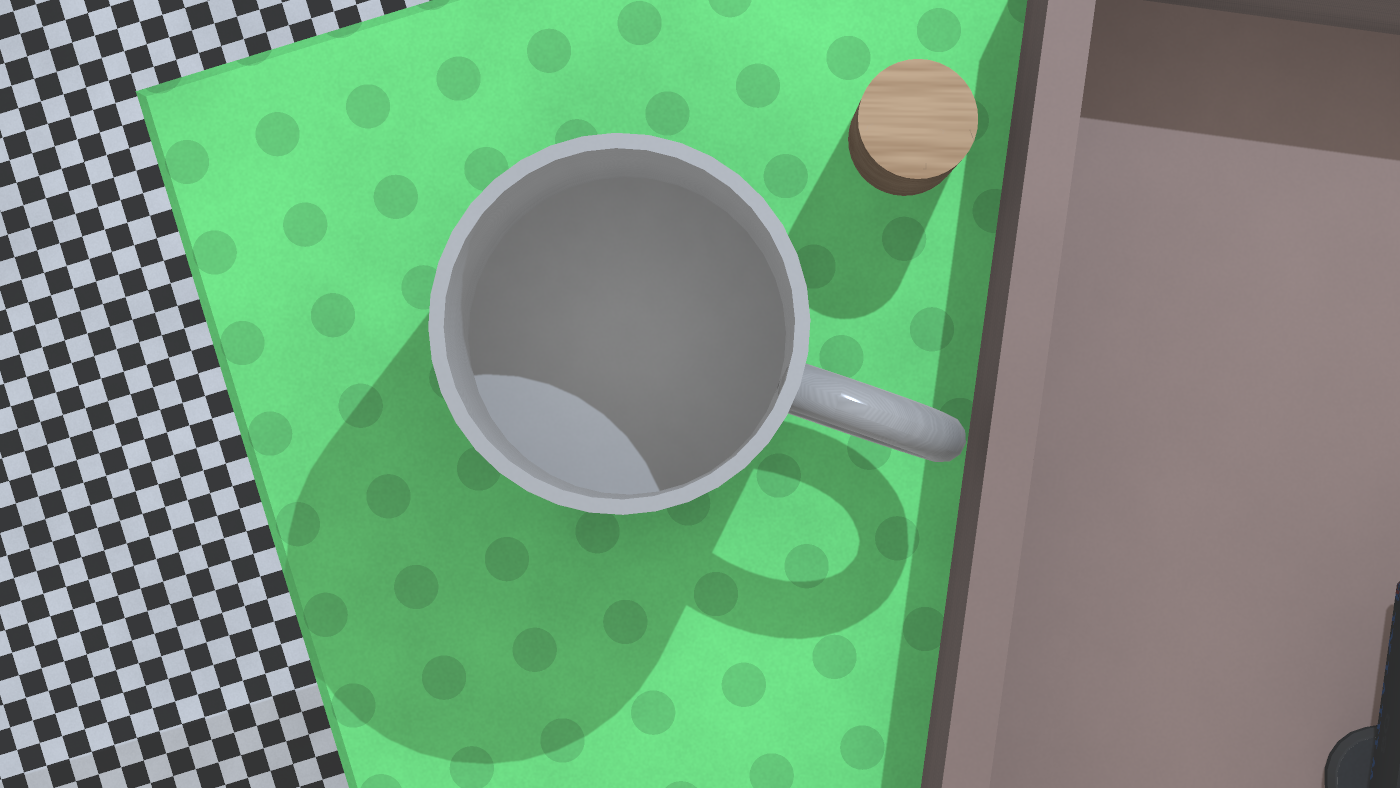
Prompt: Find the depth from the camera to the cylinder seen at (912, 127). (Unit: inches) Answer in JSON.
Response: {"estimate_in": 37.8}

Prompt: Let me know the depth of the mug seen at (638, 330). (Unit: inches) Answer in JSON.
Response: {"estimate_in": 40.2}

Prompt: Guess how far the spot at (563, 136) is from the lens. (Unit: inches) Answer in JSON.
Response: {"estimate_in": 40.3}

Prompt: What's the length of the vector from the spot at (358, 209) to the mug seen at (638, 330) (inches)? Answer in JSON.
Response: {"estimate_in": 2.6}

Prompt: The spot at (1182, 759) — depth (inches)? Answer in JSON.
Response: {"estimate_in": 40.2}

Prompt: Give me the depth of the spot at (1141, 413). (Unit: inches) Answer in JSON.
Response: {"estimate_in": 40.2}

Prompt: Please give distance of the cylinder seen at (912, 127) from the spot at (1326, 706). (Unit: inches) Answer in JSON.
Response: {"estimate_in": 6.5}

